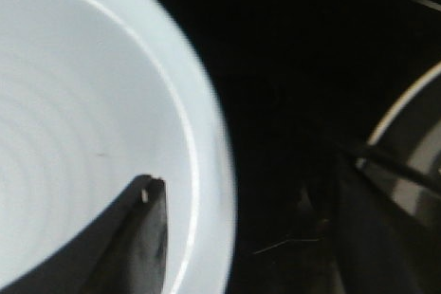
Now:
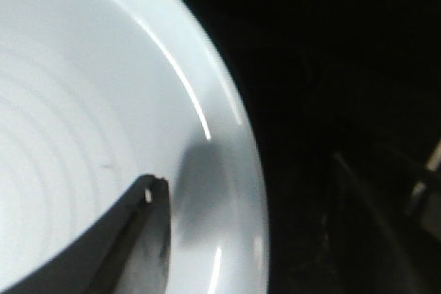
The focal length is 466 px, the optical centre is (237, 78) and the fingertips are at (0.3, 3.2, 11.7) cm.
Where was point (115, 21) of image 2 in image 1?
[109, 32]
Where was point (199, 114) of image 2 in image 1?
[184, 113]
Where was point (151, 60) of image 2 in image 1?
[142, 67]
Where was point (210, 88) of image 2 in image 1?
[193, 92]
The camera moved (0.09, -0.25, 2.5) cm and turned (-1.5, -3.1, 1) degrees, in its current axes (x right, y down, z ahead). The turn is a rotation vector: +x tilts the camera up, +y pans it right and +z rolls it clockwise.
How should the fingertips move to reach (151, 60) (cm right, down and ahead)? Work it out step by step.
Match in image 1: (142, 67)
Lens distortion: small
With the camera's turn undone = (142, 67) rotated by (1.5, 3.1, -1) degrees = (168, 56)
Shift in x = 168 - 151 = 17 px
Pixels from centre = 168 - 237 = -69 px
Depth = (focal length * move right - pixels from centre * move ahead) / shift = (466 * 0.09 - (-69) * 2.5) / 17 = (41.94 - (-172.5)) / 17 = 214.44 / 17 = 12.6 cm
Right of the camera = (x - centre x) * depth / focal length = (151 - 237) * 12.6 / 466 = -2.3 cm
Down from the camera = (y - centre y) * depth / focal length = (60 - 78) * 12.6 / 466 = -0.5 cm
Offset = (right, down, depth) - fingertips = (-2.3, -0.5, 12.6) - (0.3, 3.2, 11.7) = (-2.6, -3.7, 0.9) cm
If I closed now, would that point be between the fingertips? no
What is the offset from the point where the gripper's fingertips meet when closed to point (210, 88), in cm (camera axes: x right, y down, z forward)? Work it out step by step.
Match in image 1: (193, 92)
Lens distortion: small
With the camera's turn undone = (193, 92) rotated by (1.5, 3.1, -1) degrees = (218, 80)
Shift in x = 218 - 210 = 8 px, too small to triangulate
Depth by eye ≈ 11.8 cm
Right of the camera = (x - centre x) * depth / focal length = (210 - 237) * 11.8 / 466 = -0.7 cm
Down from the camera = (y - centre y) * depth / focal length = (88 - 78) * 11.8 / 466 = 0.3 cm
Offset = (right, down, depth) - fingertips = (-0.7, 0.3, 11.8) - (0.3, 3.2, 11.7) = (-1.0, -2.9, 0.1) cm
If I closed now, would that point be between the fingertips? no
